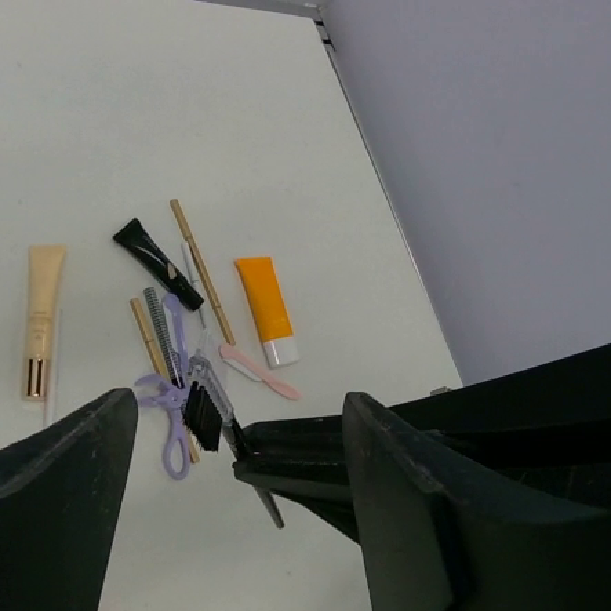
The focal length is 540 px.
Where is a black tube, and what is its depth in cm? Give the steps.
Location: (156, 261)
Opposite edges: (123, 226), (200, 303)
Size in the image = sqrt((200 - 123)^2 + (303 - 226)^2) = 109 px
Physical size: about 9.6 cm
Distance from the camera = focal length * physical size / size in the image = 540 * 9.6 / 109 = 47.6 cm
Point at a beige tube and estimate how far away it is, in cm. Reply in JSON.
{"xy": [43, 313], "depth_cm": 40.6}
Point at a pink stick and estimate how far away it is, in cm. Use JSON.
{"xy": [261, 370], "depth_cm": 53.3}
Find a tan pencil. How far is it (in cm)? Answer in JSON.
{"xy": [200, 269], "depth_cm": 51.8}
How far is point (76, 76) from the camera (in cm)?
49.3
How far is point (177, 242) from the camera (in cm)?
51.4
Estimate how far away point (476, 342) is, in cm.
75.4
